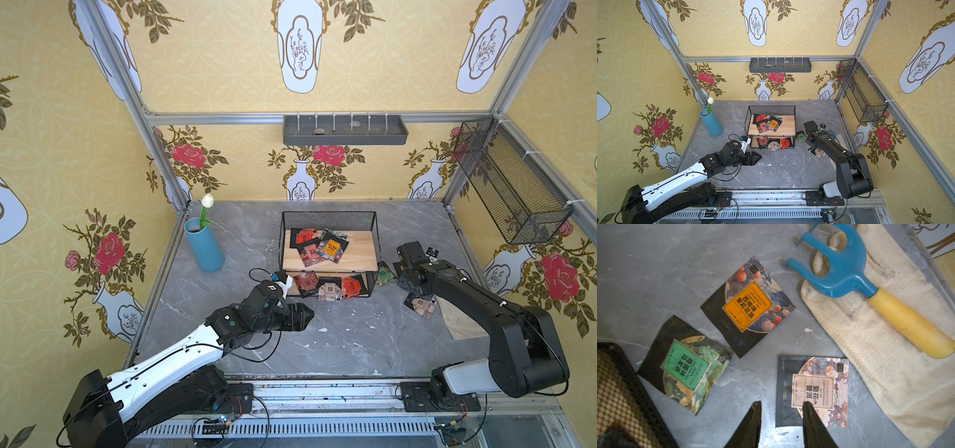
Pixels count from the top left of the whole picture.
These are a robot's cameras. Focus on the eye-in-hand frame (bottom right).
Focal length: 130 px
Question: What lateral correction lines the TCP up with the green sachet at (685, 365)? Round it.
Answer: left by 11 centimeters

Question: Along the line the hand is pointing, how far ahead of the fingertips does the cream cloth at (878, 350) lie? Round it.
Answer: 7 centimeters

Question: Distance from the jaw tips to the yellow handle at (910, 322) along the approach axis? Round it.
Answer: 7 centimeters

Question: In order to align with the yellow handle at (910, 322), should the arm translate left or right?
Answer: right

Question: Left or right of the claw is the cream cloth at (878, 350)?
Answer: right

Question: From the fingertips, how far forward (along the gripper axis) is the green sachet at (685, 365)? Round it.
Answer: 6 centimeters

